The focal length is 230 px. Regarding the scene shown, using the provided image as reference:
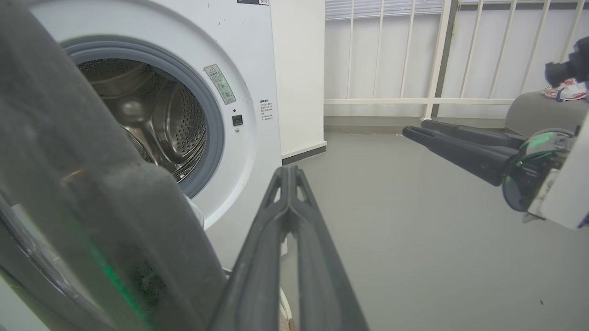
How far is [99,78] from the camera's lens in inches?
23.69

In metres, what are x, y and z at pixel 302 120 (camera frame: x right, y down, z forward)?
(0.052, -0.222, 1.305)

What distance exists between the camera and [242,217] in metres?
0.574

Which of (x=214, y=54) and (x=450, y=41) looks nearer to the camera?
(x=214, y=54)

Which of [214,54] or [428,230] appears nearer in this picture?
[214,54]

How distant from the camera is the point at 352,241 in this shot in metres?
0.786

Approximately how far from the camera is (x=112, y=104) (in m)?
0.650

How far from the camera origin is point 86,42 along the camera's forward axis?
0.327 m

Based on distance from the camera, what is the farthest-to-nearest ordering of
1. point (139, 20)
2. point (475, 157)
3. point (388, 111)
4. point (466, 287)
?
point (388, 111), point (466, 287), point (139, 20), point (475, 157)

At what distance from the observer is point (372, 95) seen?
167.9cm

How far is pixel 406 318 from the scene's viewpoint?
54.7 cm

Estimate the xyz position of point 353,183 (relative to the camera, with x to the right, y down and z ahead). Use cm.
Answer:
(29.7, 11.9, 112.1)

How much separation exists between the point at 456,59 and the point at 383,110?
1.784ft

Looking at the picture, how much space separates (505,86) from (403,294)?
4.899 feet

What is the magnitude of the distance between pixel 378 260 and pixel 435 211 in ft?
1.233

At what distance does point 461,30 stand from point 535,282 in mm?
1348

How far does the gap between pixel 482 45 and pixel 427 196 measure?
1042 millimetres

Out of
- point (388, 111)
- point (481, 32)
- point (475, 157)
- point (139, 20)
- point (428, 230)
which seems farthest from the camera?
point (388, 111)

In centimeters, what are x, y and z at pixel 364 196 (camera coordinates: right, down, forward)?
(31.7, 16.9, 101.1)

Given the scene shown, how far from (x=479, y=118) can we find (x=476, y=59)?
386 mm

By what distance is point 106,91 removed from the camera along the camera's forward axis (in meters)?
0.634

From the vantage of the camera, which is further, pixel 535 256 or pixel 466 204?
pixel 466 204

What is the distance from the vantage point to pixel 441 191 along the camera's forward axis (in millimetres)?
1010
